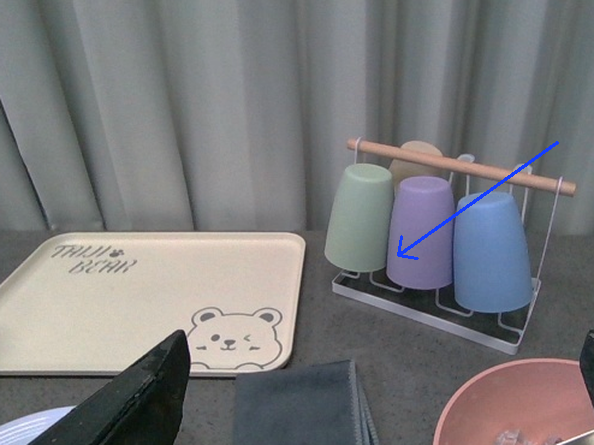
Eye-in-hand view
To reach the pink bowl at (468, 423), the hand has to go right.
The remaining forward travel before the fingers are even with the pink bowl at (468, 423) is 16.8 centimetres.
